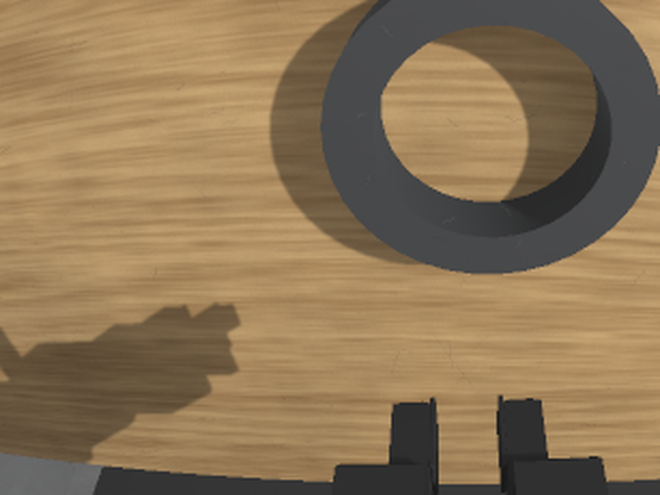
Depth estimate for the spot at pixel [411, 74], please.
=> About 0.198 m.
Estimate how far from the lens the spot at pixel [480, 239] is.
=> About 0.204 m.
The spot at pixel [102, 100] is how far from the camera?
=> About 0.221 m.
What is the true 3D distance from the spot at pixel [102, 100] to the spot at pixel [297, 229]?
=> About 0.096 m.
